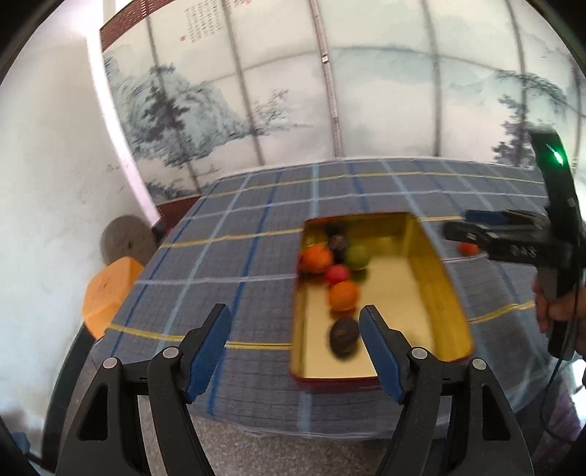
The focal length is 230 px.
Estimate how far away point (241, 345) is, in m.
0.247
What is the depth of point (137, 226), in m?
1.365
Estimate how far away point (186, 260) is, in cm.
39.3
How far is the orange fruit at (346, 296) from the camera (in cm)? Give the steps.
Actual size ≈ 3.5 cm
Edges: (328, 296), (358, 296)
Apparent size = 358 - 328 = 30 px
Depth = focal length × actual size / apparent size = 230 × 3.5 / 30 = 26.8 cm
